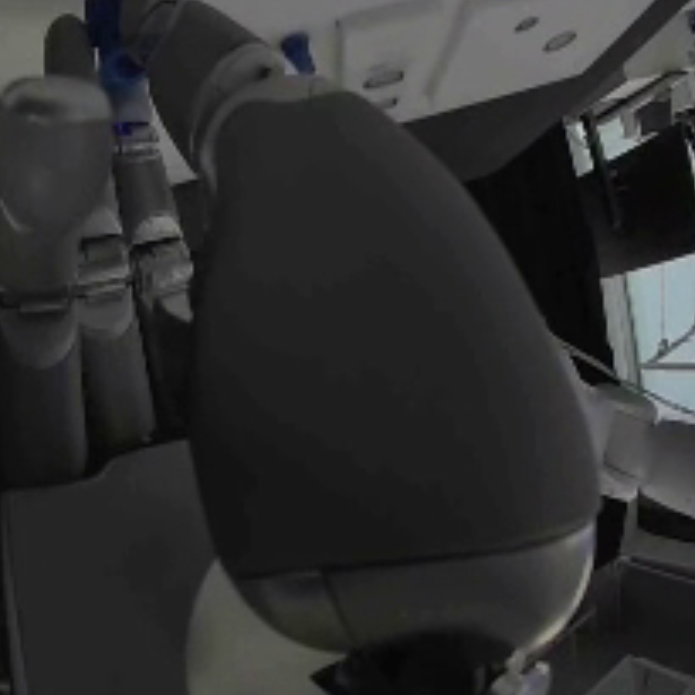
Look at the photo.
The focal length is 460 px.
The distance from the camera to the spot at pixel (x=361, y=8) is 18 cm.
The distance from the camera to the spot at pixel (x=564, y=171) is 147 cm.
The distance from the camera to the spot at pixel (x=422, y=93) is 28 cm.
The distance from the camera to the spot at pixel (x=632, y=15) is 25 cm.
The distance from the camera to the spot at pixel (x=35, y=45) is 13 cm.
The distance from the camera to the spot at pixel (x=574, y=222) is 147 cm.
